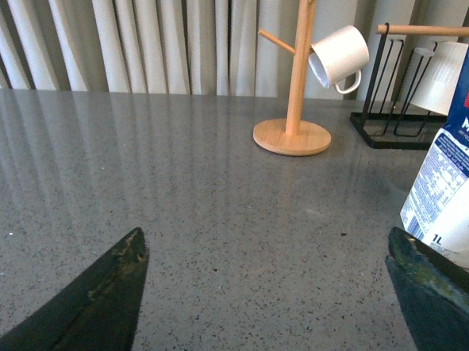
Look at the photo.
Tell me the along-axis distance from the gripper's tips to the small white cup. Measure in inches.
~15.0 in
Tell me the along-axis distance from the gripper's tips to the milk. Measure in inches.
~6.0 in
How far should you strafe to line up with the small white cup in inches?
right: 5.6 in
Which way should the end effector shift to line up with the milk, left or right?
right
